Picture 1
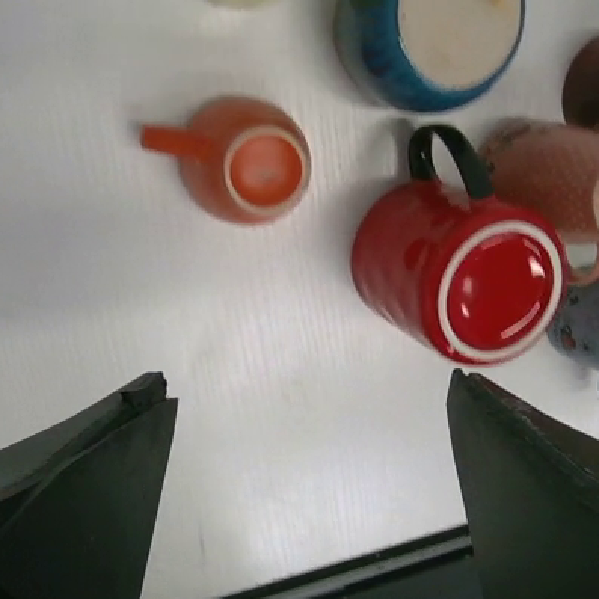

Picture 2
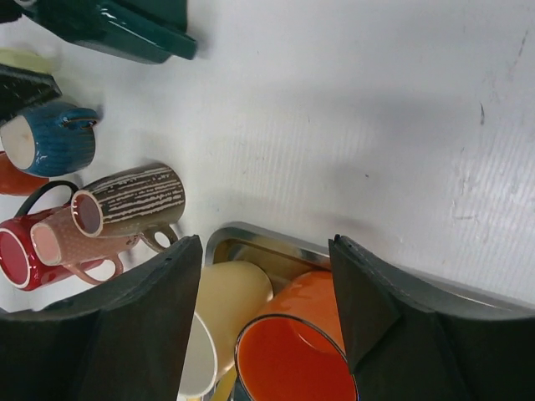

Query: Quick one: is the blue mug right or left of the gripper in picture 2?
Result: left
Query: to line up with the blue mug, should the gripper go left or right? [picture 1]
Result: right
